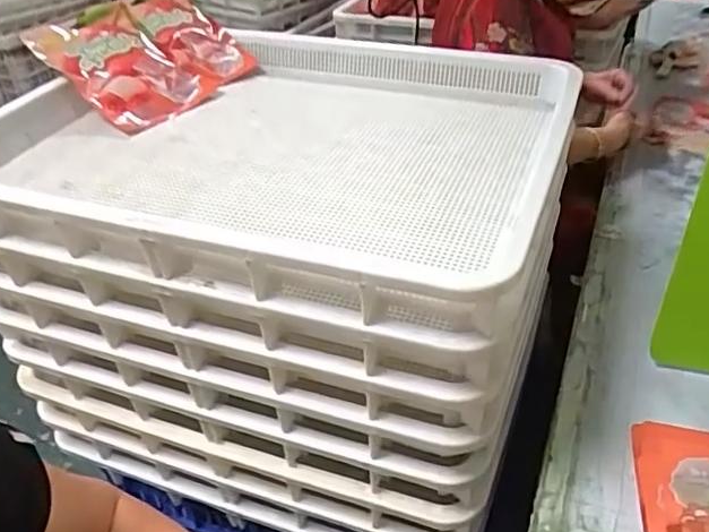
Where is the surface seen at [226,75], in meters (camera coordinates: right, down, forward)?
(-0.179, -0.266, 0.913)

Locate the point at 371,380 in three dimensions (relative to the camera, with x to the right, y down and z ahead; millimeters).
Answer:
(15, 103, 558)

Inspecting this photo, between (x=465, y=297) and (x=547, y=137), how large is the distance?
0.307 meters

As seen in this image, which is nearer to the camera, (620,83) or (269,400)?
(269,400)

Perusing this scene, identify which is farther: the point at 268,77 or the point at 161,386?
the point at 268,77

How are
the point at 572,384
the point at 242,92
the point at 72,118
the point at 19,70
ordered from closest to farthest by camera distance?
the point at 572,384, the point at 72,118, the point at 242,92, the point at 19,70

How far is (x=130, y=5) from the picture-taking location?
3.093 feet

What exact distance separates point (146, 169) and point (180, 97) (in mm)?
143

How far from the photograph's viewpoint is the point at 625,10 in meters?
1.231

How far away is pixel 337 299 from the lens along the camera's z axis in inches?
21.50

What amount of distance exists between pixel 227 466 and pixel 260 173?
1.142ft

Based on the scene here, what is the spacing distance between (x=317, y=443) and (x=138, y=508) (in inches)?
10.22

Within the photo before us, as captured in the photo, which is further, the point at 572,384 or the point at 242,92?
the point at 242,92

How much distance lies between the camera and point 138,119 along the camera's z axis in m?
0.793

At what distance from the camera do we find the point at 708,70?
1.384m

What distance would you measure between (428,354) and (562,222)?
1.864 feet

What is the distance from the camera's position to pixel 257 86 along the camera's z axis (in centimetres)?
92.8

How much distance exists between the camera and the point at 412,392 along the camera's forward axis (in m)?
0.547

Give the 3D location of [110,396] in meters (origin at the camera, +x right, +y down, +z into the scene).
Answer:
(-0.298, 0.160, 0.767)

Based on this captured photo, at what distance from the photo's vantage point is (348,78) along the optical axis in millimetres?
907

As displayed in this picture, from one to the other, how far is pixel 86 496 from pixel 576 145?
0.869m

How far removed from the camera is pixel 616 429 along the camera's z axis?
65.8 cm

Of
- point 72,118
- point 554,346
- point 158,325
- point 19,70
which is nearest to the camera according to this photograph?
point 158,325
